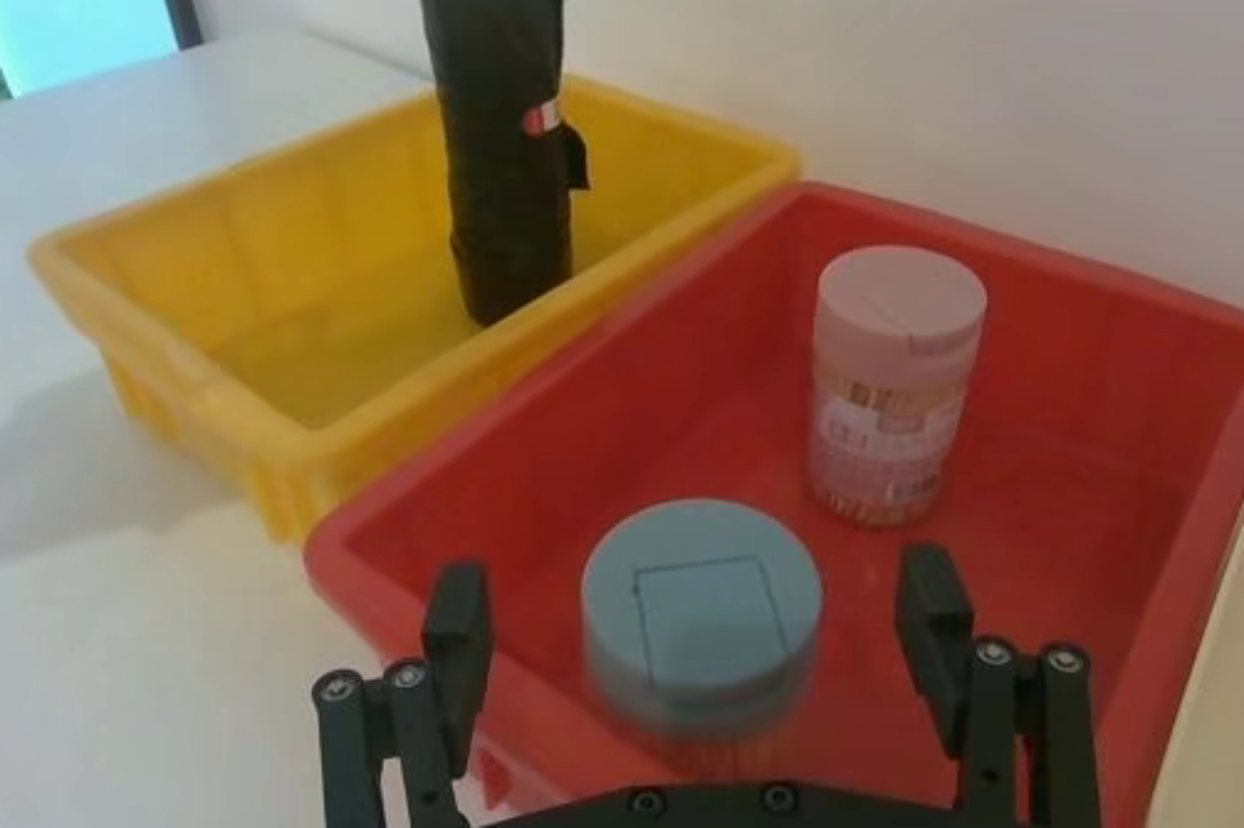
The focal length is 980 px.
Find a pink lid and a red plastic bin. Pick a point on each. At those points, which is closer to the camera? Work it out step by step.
Pink lid: at (901, 297), depth: about 28.5 cm
Red plastic bin: at (1148, 426), depth: about 32.6 cm
Depths: 28.5 < 32.6
Answer: pink lid
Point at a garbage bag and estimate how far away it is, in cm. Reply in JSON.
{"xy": [495, 77], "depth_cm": 34.0}
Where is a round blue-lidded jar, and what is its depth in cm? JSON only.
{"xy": [701, 621], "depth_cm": 19.0}
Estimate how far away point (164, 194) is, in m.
0.363
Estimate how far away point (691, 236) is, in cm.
34.1
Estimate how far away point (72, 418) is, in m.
0.363
